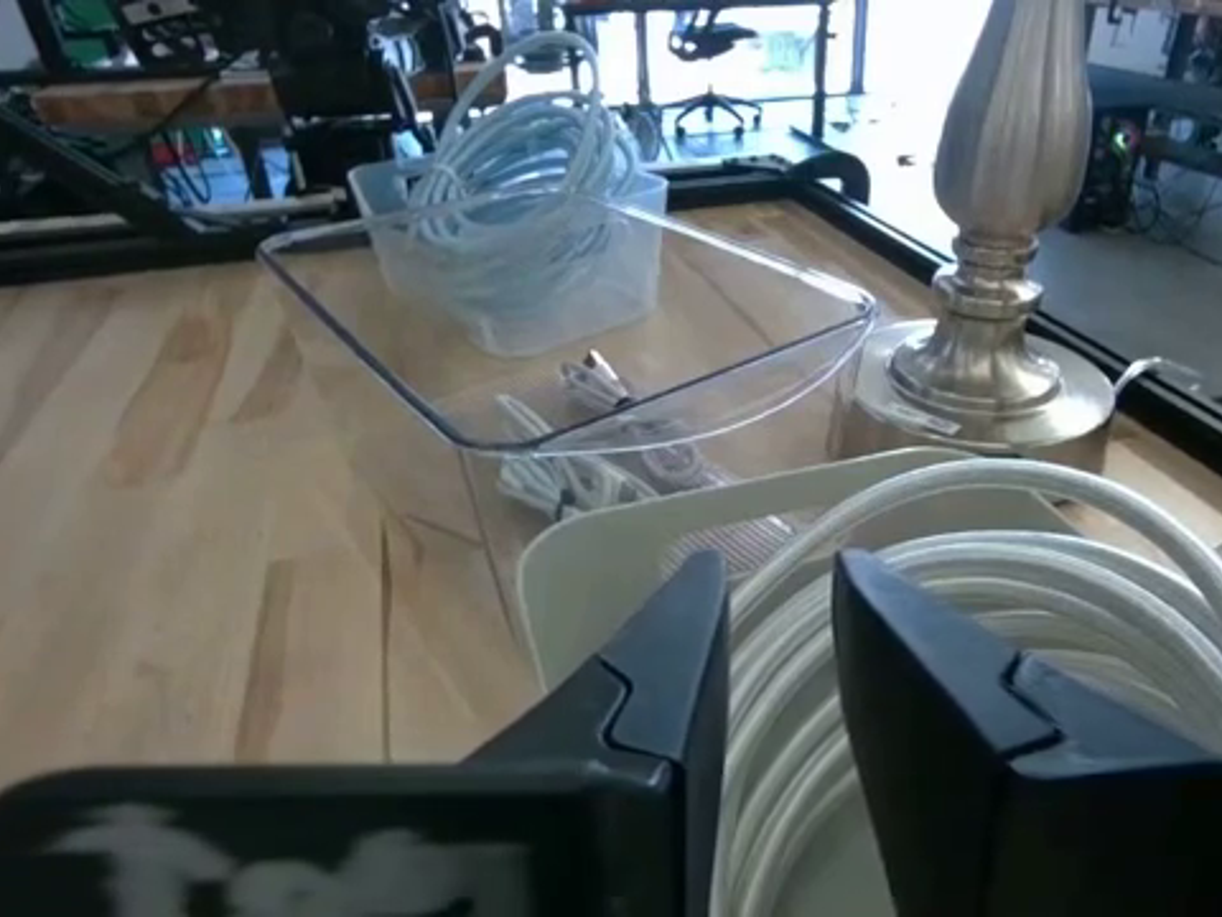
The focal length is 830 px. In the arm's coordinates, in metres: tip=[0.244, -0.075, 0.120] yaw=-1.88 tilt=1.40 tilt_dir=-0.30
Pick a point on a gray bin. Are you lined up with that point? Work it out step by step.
Gray bin: pixel (589, 551)
Spot straight below the gripper: below the picture
Error right in the picture ~ -0.046 m
Error up in the picture ~ 0.084 m
Picture right, in the arm's axes = (cos(yaw), sin(yaw)) = (cos(-1.88), sin(-1.88)) = (-0.304, -0.953)
Picture up, in the arm's axes = (-sin(yaw), cos(yaw)) = (0.953, -0.304)
Move = error right * picture right + error up * picture up = -0.046 * (-0.304, -0.953) + 0.084 * (0.953, -0.304) = (0.094, 0.018) m
Goal = tip + move = (0.244, -0.075) + (0.094, 0.018) = (0.338, -0.057) m
Length of the move = sqrt(0.094**2 + 0.018**2) = 0.096 m
Lined up (within 0.02 m)? 0.096 >= 0.02, so no
